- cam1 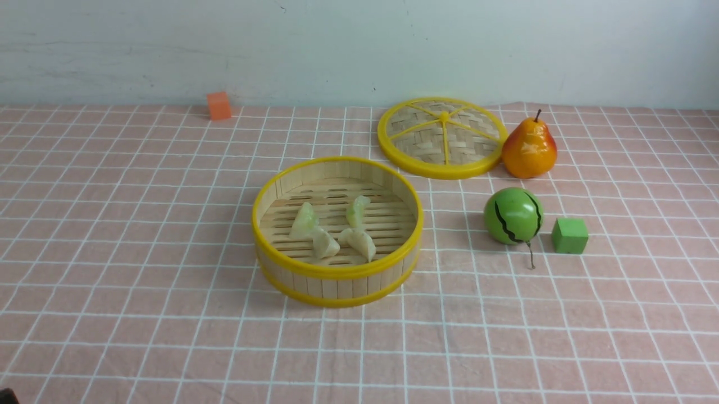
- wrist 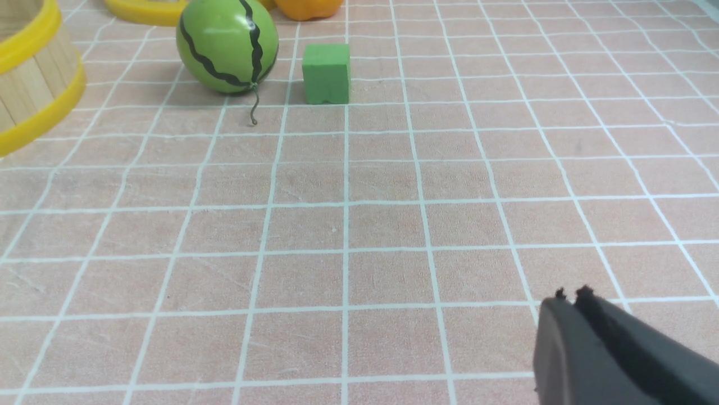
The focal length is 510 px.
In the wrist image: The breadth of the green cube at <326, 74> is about 4 centimetres.
